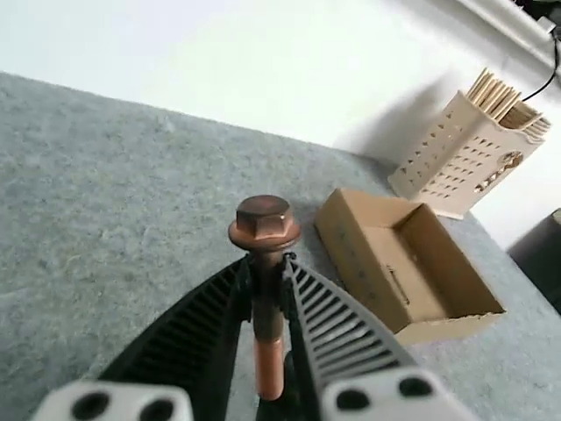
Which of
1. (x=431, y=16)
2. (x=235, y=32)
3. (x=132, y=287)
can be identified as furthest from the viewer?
(x=431, y=16)

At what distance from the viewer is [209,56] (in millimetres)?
423

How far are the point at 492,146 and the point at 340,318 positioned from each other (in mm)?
537

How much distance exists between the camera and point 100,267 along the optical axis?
0.894ft

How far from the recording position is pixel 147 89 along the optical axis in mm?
425

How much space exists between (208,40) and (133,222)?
212 millimetres

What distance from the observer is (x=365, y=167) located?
0.61 m

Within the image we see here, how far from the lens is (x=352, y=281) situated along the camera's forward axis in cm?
37.1

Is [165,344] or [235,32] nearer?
[165,344]

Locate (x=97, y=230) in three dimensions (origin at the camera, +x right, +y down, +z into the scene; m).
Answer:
(-0.135, 0.015, 0.294)

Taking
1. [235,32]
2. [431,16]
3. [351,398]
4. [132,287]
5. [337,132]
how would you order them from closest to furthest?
[351,398]
[132,287]
[235,32]
[431,16]
[337,132]

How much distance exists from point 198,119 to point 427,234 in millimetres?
308

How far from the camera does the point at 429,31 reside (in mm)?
503

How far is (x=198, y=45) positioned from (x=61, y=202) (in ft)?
0.70

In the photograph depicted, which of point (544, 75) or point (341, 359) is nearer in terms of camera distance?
point (341, 359)

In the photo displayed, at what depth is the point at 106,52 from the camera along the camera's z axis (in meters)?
0.38

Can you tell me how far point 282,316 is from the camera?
0.13 m

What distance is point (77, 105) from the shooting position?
0.38 metres

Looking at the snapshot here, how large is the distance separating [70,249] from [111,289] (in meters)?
0.04

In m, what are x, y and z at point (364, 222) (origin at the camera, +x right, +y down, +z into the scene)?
(0.100, 0.014, 0.474)

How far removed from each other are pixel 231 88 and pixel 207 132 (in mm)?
59

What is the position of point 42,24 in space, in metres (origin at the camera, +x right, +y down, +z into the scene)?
(-0.210, -0.163, 0.347)
